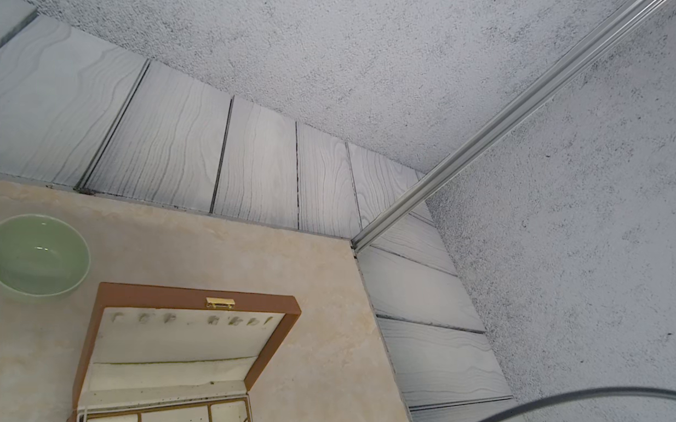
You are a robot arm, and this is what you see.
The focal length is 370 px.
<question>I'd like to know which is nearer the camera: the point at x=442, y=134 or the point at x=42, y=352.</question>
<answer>The point at x=42, y=352.</answer>
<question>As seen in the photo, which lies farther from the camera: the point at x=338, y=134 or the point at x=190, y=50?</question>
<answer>The point at x=338, y=134.</answer>
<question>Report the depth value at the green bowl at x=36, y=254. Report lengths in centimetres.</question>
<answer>45.4 centimetres.</answer>
